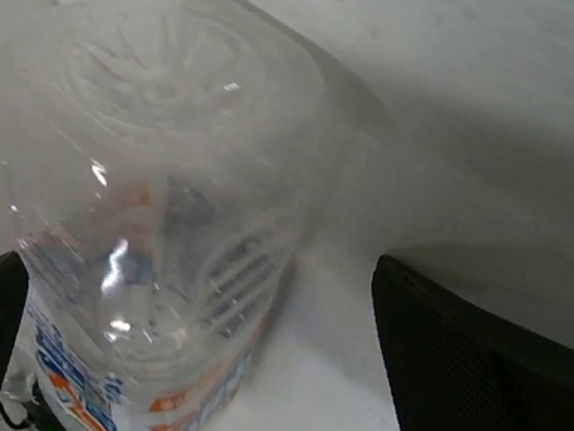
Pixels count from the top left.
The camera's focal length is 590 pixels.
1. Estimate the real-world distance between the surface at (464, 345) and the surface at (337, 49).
6.5 centimetres.
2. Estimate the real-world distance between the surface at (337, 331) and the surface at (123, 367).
6.3 centimetres.
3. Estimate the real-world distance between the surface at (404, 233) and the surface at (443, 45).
4.6 centimetres.
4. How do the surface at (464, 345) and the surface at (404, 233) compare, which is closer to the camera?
The surface at (464, 345).
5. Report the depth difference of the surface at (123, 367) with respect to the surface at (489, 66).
4.2 centimetres.
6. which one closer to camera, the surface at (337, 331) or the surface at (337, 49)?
The surface at (337, 49).
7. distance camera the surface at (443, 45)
11.0 centimetres.
